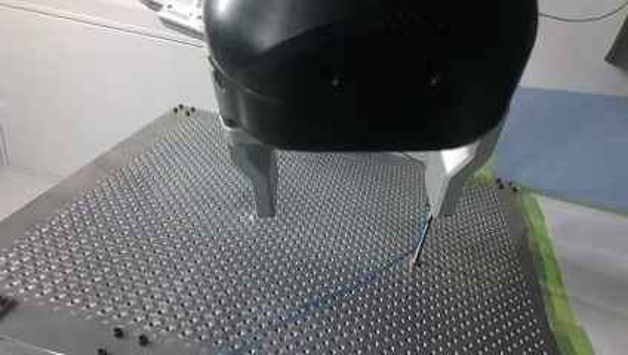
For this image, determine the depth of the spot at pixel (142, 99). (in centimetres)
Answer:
Close to 165.4 cm.
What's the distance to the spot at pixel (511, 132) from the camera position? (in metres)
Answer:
The depth is 1.253 m.
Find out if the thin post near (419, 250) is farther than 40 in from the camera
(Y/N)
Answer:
N
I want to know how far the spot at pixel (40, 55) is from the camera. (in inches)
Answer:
The spot at pixel (40, 55) sits about 65.2 in away.
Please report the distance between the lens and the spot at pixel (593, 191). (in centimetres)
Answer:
I'd estimate 109.4 cm.
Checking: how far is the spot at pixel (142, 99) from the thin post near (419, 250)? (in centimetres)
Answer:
They're about 131.5 cm apart.
